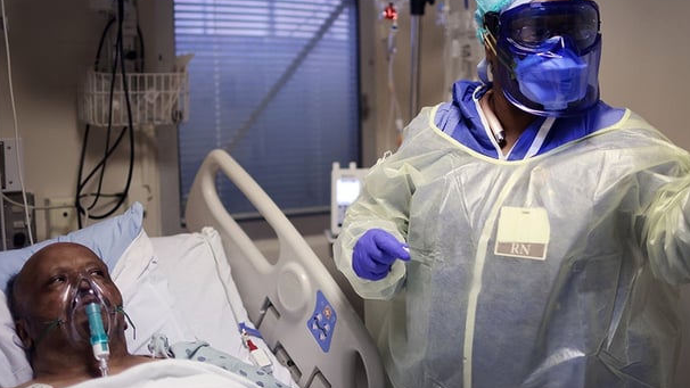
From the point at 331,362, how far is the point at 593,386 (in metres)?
0.65

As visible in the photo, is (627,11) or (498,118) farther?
(627,11)

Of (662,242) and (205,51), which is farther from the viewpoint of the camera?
(205,51)

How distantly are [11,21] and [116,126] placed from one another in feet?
1.46

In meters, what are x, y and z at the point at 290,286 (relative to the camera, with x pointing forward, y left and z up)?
(2.04, 0.14, -0.24)

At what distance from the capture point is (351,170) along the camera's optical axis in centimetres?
255

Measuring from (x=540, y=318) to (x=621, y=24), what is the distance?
3.66 feet

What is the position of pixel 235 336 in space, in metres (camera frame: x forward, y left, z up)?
(2.07, 0.29, -0.37)

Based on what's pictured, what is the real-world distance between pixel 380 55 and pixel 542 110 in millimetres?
1548

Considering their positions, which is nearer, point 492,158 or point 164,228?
point 492,158

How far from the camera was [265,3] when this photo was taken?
290cm

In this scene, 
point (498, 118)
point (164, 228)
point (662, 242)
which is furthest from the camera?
point (164, 228)

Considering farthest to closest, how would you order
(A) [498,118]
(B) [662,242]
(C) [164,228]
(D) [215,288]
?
(C) [164,228]
(D) [215,288]
(A) [498,118]
(B) [662,242]

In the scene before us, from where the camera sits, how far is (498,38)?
5.37 ft

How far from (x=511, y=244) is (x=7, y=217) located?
1599 millimetres

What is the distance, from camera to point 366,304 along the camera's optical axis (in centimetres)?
203

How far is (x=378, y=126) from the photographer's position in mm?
3088

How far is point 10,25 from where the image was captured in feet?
7.82

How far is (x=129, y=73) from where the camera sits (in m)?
2.51

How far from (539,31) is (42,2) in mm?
1610

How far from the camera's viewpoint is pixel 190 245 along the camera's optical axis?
88.6 inches

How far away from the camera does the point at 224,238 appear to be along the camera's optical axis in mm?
2344

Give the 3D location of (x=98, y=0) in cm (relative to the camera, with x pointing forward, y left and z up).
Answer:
(236, 75, 59)
